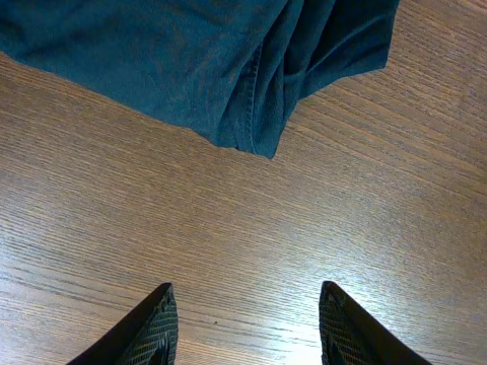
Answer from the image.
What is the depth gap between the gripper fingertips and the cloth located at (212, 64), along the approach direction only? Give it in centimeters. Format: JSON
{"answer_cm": 8.9}
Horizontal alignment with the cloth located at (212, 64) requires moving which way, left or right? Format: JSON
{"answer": "left"}
